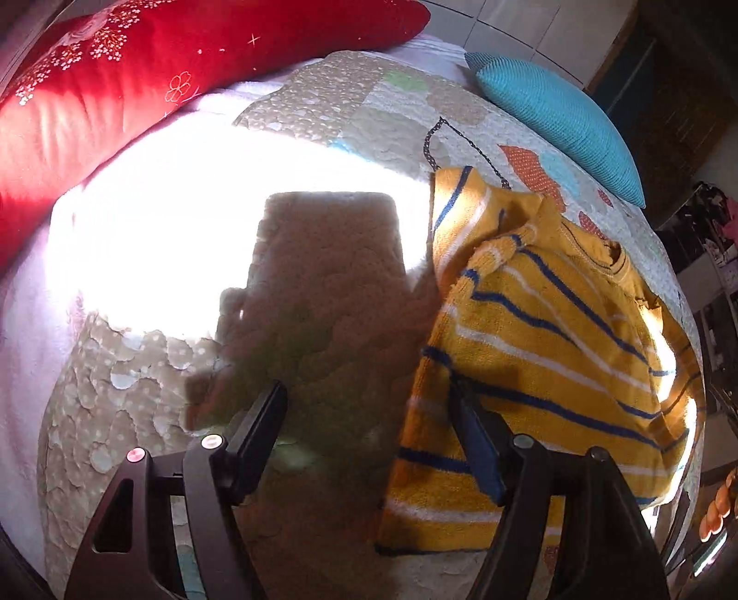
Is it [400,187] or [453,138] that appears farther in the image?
[453,138]

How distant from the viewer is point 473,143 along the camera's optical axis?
27.2 centimetres

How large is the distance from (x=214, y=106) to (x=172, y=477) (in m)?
0.304

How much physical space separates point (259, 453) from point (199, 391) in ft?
0.167

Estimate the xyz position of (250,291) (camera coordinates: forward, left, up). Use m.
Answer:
(0.135, 0.059, 0.009)

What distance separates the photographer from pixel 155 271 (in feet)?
0.413

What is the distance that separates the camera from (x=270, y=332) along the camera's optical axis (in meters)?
0.129

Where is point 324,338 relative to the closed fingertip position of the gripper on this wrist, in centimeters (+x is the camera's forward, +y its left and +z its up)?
(0.5, 2.0, 2.0)

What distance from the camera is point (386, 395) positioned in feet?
0.428

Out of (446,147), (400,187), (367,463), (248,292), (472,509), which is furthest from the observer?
(446,147)

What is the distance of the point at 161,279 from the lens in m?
0.125

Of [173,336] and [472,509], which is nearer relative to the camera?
[472,509]

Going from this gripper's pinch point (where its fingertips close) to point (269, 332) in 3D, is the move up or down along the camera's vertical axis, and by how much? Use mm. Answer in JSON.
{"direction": "up", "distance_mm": 24}

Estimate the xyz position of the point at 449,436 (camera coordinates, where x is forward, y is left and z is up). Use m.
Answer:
(0.098, -0.032, -0.049)

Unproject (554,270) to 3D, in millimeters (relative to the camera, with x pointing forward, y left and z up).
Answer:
(146, -116, 23)

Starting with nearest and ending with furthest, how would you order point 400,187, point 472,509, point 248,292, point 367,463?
point 472,509 < point 367,463 < point 248,292 < point 400,187

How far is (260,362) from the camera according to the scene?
0.122 metres

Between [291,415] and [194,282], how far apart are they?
0.277ft

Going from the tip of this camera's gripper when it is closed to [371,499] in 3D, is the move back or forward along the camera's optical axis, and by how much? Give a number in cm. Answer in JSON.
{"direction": "back", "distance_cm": 2.4}

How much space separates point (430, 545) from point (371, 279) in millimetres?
133

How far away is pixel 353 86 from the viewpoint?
26.3 centimetres

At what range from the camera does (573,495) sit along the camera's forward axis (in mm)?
53

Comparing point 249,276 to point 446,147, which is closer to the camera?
point 249,276

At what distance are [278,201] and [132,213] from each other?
0.109 m

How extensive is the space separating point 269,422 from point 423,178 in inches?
8.15

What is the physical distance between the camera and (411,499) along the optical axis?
85mm

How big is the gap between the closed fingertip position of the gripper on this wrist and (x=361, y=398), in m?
0.008
